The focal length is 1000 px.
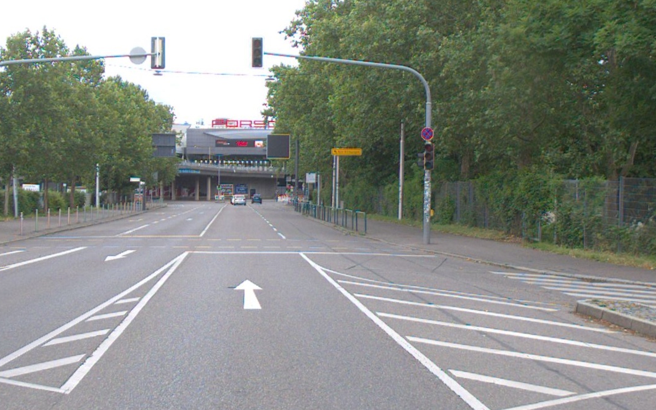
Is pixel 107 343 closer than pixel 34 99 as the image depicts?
Yes

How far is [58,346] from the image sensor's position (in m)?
10.3

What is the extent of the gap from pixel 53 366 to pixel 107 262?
1430 cm

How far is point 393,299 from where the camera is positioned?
51.4 feet

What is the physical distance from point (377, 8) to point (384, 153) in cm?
2391

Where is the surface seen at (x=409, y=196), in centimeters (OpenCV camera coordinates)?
(469, -46, 5759)

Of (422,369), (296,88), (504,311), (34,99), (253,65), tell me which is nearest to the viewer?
(422,369)

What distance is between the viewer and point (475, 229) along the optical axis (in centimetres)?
4052

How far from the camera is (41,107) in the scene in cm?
5531

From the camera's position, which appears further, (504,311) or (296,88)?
(296,88)

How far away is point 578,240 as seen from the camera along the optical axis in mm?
31455

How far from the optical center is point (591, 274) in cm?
2215

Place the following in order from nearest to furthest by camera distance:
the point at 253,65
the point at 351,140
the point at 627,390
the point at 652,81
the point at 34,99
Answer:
the point at 627,390
the point at 652,81
the point at 253,65
the point at 34,99
the point at 351,140

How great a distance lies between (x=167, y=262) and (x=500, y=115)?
14492 mm

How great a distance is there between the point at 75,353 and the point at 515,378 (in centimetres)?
424

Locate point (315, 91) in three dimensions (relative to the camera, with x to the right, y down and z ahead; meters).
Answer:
(-0.84, -7.57, 69.68)

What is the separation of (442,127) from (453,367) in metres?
30.7

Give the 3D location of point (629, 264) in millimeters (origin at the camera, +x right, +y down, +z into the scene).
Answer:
(7275, 1365, 24613)

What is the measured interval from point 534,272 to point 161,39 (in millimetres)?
16114

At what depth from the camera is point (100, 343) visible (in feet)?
34.7

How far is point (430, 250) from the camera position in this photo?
101ft

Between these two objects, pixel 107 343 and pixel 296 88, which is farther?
pixel 296 88

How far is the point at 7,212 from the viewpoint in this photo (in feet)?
176
